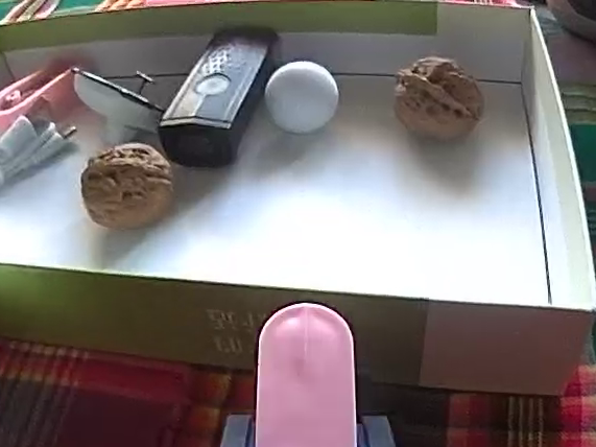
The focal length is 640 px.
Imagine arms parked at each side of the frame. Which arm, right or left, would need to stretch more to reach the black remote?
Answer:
Right
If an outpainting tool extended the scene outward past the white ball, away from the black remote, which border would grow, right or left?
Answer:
Right
